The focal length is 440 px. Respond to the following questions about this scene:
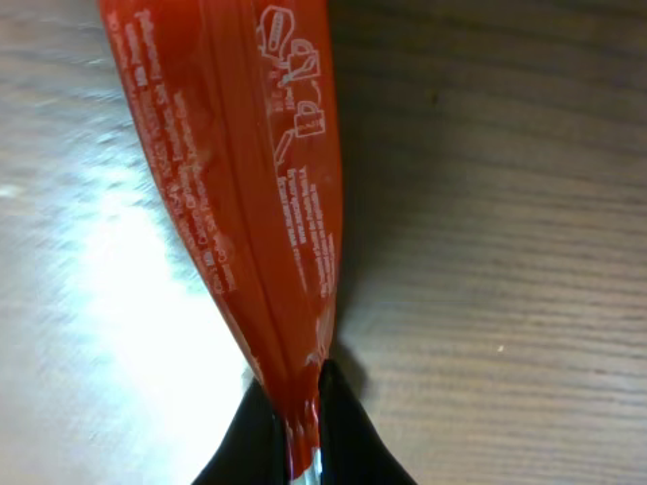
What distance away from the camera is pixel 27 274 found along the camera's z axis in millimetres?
89

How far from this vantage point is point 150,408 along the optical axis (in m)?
0.110

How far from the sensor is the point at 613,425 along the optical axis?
133 mm

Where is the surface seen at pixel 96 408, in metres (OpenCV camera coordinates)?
(-0.059, 0.043, 0.108)

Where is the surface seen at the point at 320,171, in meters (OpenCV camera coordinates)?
(-0.001, -0.012, 0.076)

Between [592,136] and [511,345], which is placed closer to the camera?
[592,136]

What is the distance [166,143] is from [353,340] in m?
0.065

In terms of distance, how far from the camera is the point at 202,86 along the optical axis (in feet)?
0.208

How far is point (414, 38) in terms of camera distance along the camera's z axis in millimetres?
78

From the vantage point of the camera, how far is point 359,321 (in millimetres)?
105

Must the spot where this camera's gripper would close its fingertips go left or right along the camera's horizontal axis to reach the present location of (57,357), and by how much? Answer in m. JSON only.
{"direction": "left", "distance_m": 0.056}

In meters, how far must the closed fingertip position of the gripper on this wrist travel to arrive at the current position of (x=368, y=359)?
0.025

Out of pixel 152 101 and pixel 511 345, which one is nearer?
pixel 152 101

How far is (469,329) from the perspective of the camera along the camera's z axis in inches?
4.33

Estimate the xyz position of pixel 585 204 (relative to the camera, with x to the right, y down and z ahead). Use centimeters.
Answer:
(5.6, -0.8, 9.8)

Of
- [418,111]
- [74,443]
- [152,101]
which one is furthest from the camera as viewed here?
[74,443]

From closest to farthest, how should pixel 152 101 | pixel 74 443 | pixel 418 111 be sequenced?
pixel 152 101 → pixel 418 111 → pixel 74 443

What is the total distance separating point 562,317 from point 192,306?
9.0cm

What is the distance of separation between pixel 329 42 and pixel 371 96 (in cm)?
1.3

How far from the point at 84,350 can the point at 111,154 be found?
0.164 ft

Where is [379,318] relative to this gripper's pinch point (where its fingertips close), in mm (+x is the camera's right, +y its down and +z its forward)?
(21, -16, 10)

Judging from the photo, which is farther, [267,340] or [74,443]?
[74,443]

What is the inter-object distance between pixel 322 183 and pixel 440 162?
2.7 cm

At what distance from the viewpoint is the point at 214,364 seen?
106 mm

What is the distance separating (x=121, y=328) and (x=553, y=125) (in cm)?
10.1

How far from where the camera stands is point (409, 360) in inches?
4.42

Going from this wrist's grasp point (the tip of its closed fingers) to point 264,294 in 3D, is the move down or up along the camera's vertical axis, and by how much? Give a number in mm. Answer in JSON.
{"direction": "up", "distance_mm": 25}
